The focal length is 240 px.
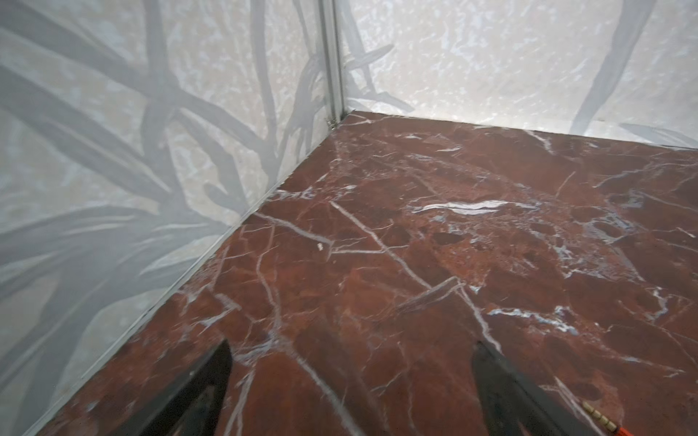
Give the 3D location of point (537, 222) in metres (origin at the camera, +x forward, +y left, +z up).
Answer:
(0.236, -0.183, -0.005)

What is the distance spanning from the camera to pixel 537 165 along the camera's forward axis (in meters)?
0.30

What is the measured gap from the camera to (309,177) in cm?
32.1

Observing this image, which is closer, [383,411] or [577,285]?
[383,411]

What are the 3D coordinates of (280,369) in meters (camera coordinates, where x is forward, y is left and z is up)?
(0.169, 0.046, -0.098)

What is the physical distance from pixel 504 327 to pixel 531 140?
0.27 m

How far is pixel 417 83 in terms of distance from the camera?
42.0 cm

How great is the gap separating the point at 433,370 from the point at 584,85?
1.345 feet

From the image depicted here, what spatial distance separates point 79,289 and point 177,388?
0.773 ft

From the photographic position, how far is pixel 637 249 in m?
0.21

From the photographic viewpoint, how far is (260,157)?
1.190ft

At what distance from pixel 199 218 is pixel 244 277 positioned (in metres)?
0.12

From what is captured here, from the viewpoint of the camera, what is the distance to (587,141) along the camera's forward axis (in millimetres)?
320

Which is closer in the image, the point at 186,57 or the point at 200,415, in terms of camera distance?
the point at 200,415

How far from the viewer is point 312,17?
0.39 metres

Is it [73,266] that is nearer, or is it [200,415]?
[200,415]

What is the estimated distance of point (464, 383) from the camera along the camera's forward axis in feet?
0.51

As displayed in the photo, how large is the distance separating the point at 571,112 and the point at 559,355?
35.2 cm

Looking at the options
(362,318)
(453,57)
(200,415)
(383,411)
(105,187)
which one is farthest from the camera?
(453,57)

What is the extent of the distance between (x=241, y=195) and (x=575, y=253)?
1.231 feet

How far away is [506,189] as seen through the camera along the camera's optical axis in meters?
0.27

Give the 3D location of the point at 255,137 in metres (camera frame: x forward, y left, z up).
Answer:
(0.344, 0.130, 0.105)

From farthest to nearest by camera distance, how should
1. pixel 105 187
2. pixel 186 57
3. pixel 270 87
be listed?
1. pixel 270 87
2. pixel 186 57
3. pixel 105 187
